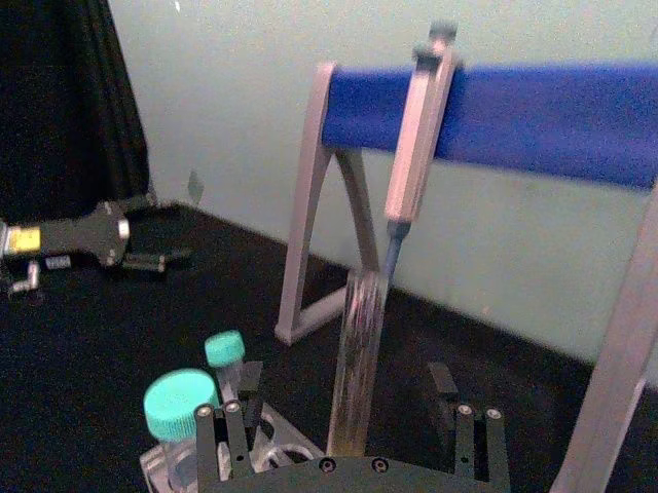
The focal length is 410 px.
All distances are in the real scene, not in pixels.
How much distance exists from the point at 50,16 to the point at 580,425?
1061mm

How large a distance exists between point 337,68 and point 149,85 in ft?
2.04

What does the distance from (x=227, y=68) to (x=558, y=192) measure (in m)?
0.52

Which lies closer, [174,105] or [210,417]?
[210,417]

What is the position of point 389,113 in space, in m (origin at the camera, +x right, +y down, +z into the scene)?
(0.051, -0.108, 0.328)

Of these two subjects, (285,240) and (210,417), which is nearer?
(210,417)

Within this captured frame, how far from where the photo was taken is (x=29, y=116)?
0.81 m

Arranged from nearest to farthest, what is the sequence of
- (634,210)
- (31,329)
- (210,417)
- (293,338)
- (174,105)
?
(210,417) < (634,210) < (293,338) < (31,329) < (174,105)

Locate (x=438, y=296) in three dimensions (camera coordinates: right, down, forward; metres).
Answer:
(0.136, 0.060, 0.494)

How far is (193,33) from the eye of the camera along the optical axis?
0.68 m

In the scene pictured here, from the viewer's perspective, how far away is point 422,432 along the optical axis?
0.32 meters

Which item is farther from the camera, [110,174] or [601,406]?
[110,174]

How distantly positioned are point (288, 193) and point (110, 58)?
55.8 centimetres

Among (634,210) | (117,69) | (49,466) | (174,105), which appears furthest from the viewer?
(117,69)

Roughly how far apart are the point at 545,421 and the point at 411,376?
113 mm

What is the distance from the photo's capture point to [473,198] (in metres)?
0.42

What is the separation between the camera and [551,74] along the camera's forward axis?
0.25 m

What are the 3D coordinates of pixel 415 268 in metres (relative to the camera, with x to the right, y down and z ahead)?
(0.111, 0.027, 0.504)

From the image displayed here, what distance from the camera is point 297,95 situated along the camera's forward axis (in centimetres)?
56.1

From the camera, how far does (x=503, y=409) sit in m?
0.34

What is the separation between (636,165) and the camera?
0.22 meters

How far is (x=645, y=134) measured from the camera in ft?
0.71

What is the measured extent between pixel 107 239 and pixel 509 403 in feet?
1.25
